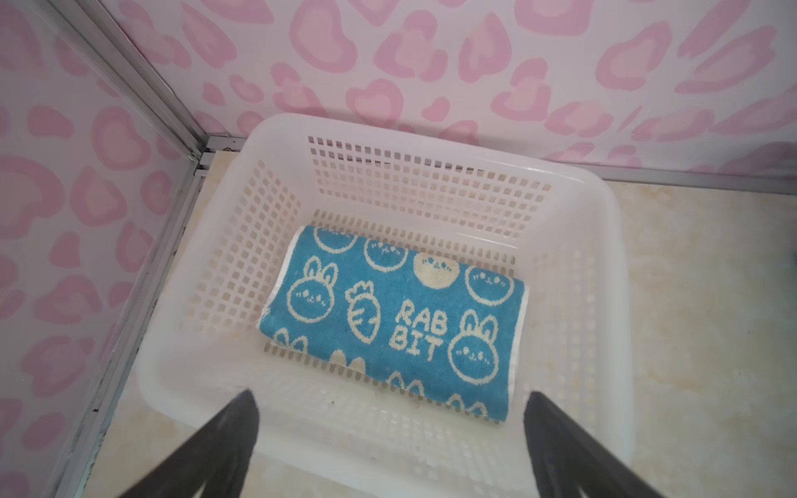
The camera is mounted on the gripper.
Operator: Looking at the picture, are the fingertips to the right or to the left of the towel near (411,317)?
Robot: Left
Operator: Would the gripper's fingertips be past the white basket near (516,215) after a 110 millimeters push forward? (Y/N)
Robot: N
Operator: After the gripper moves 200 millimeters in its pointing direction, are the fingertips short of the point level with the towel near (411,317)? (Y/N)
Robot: N
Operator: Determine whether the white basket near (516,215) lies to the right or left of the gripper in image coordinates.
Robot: Right
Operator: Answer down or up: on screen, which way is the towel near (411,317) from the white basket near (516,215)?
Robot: Down
